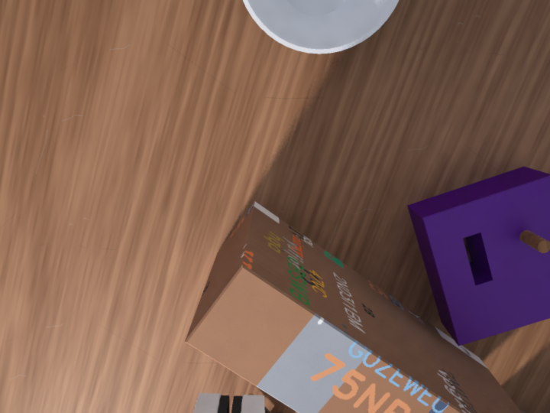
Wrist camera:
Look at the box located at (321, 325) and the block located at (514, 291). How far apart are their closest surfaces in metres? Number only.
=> 0.005
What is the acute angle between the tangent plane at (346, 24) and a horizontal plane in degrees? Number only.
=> 49
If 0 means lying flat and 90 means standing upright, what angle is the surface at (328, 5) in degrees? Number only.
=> 0
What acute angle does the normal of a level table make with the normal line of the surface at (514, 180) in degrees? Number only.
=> 90
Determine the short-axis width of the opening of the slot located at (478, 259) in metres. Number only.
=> 0.010
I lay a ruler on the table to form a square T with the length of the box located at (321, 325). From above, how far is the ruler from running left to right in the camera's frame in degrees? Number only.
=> 55
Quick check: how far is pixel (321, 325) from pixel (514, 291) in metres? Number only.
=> 0.146
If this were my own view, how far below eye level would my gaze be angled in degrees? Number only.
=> 76
